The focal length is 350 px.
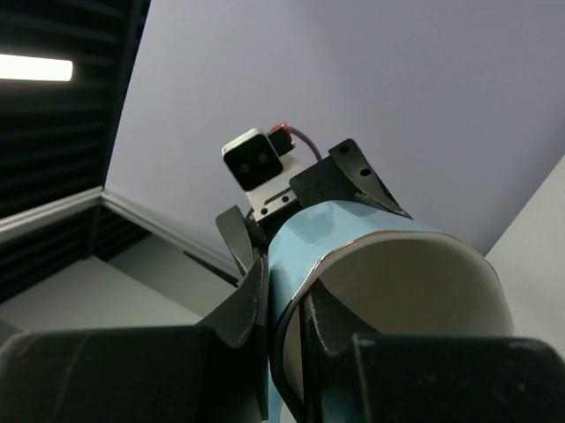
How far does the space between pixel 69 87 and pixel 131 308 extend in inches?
91.50

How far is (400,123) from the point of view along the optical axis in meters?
0.718

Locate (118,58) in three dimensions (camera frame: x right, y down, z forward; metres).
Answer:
(-1.556, -1.445, 3.128)

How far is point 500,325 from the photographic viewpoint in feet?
0.418

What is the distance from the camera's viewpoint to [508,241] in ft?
2.211

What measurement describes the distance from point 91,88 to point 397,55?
330.0 centimetres

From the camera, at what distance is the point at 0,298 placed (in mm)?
3518

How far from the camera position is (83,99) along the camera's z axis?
306.0cm

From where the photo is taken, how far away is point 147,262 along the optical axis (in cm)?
452.5

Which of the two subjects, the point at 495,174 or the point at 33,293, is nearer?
the point at 495,174

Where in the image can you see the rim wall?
(353,231)

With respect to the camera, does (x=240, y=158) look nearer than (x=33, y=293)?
Yes

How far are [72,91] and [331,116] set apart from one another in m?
3.106

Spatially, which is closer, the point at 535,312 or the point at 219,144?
the point at 535,312

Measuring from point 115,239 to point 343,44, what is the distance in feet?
15.272

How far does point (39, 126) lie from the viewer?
2.813 m

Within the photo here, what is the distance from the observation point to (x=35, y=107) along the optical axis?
266.3cm

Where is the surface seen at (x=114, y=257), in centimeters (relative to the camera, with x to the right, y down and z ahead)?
(-227.7, 53.0, 448.3)
